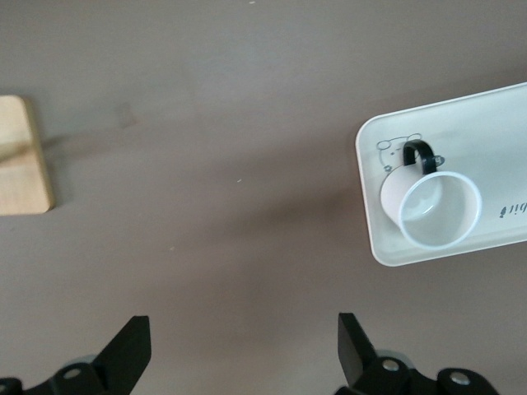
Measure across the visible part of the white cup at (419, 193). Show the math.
Physical size ≈ 12.1 cm
Edge pixels: (392, 171), (468, 234)
Apparent size = √((468 - 392)² + (234 - 171)²) = 99 px
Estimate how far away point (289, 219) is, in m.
0.46
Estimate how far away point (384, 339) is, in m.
0.51
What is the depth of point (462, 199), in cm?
42.2
